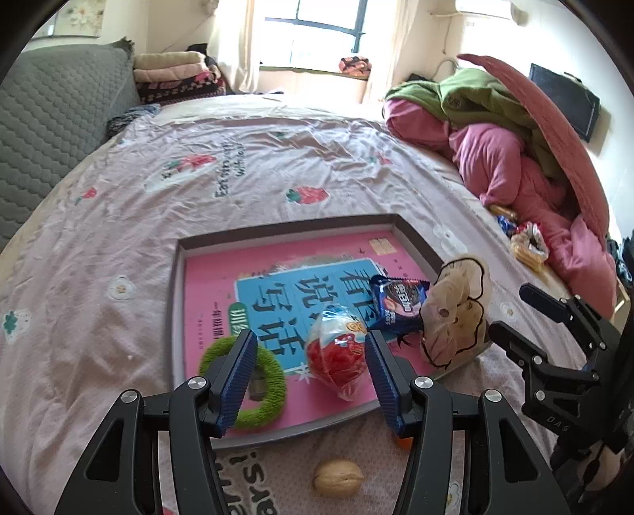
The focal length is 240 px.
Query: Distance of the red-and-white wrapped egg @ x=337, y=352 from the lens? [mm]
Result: 161
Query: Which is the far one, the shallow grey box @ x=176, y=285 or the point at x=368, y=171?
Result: point at x=368, y=171
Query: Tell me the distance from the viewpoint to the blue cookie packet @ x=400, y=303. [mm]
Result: 230
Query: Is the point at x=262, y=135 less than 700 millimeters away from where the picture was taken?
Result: Yep.
